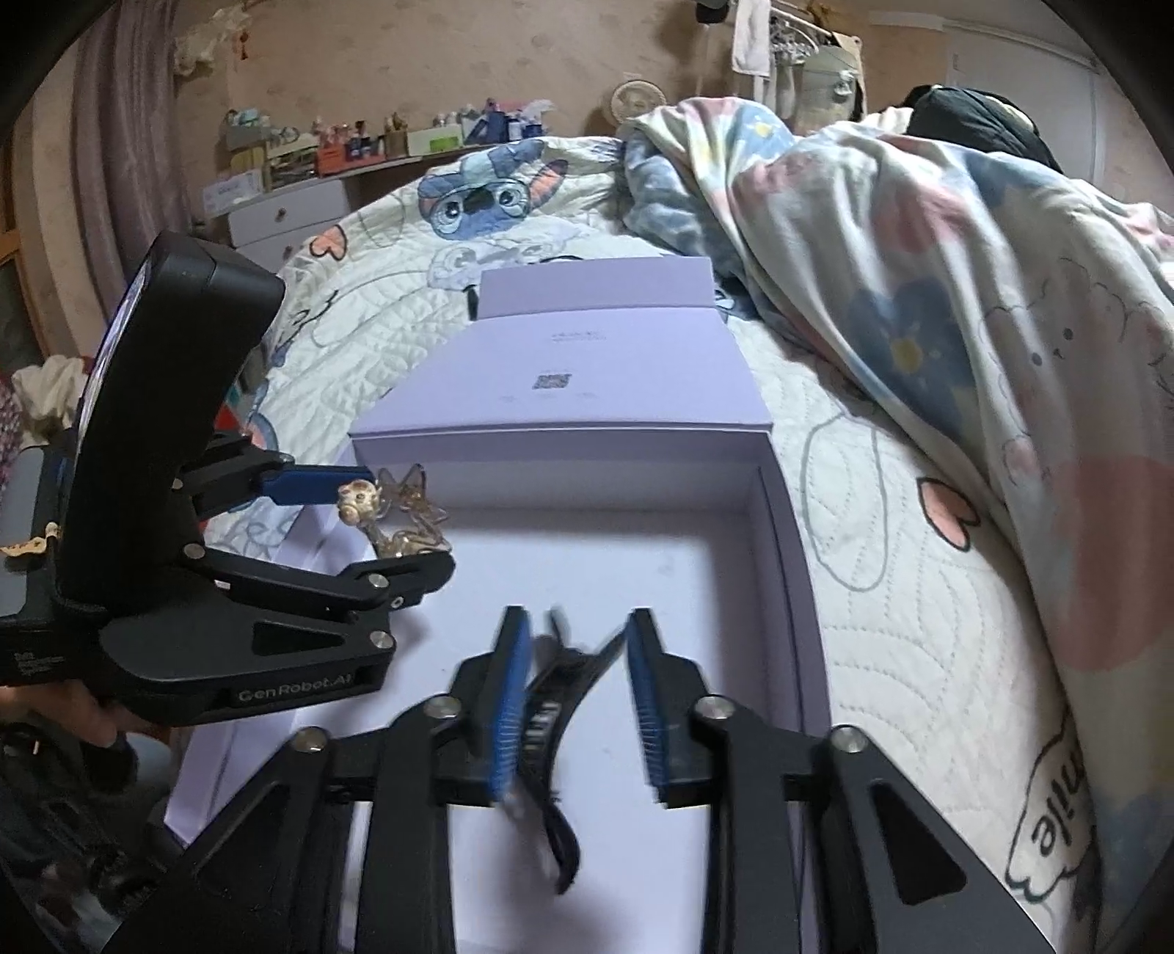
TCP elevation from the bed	57 millimetres
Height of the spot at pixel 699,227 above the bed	32 millimetres
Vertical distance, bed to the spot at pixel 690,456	31 millimetres
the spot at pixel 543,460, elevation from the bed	23 millimetres
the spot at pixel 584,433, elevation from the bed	40 millimetres
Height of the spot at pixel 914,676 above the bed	0 millimetres
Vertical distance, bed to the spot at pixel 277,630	89 millimetres
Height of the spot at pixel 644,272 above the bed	28 millimetres
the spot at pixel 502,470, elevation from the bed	16 millimetres
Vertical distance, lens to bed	179 millimetres
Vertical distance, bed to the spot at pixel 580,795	0 millimetres
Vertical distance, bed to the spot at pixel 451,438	36 millimetres
